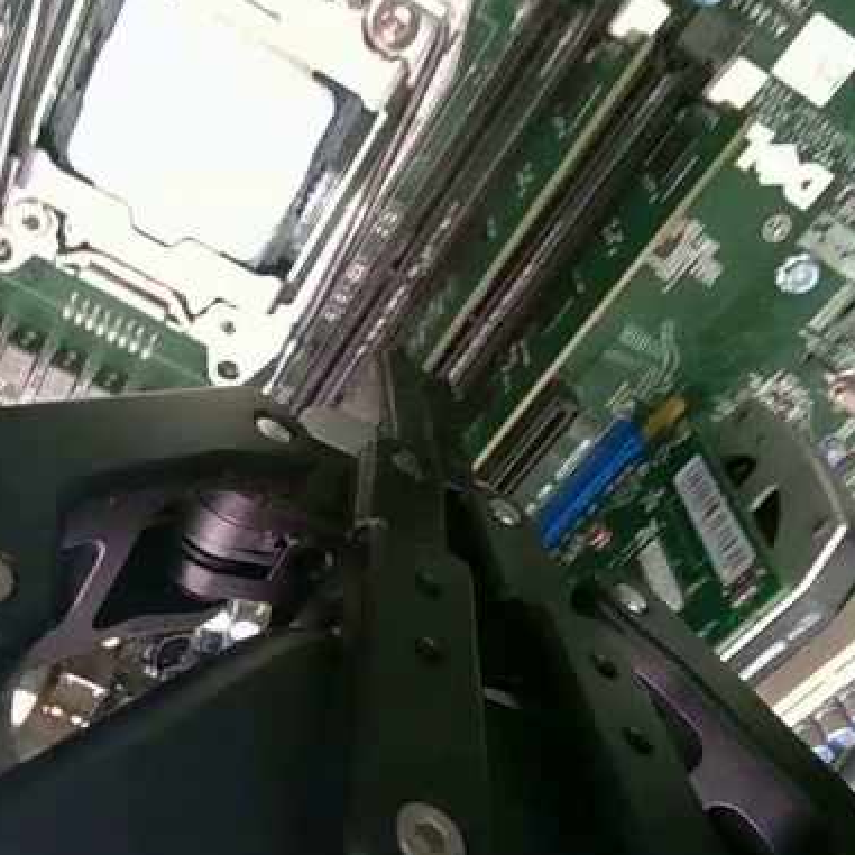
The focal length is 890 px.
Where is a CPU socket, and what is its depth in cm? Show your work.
Position in the image: (241, 77)
Opposite edges: (56, 13), (388, 186)
Size in the image = √((388 - 56)² + (186 - 13)²) = 374 px
True size ≈ 7.0 cm
Depth = focal length × true size / size in the image = 890 × 7.0 / 374 = 16.7 cm
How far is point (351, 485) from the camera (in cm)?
12.3
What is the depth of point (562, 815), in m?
0.081
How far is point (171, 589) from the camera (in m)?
0.108
